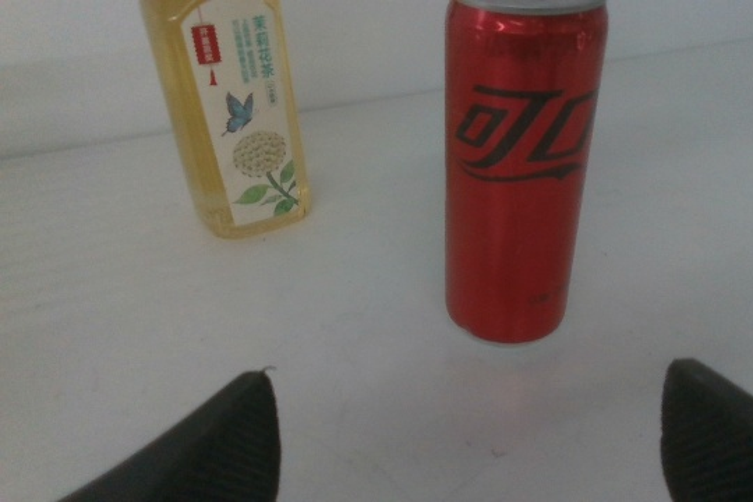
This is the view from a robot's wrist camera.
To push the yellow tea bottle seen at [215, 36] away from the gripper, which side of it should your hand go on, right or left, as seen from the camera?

Right.

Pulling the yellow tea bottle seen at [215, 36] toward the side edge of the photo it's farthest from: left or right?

Right.

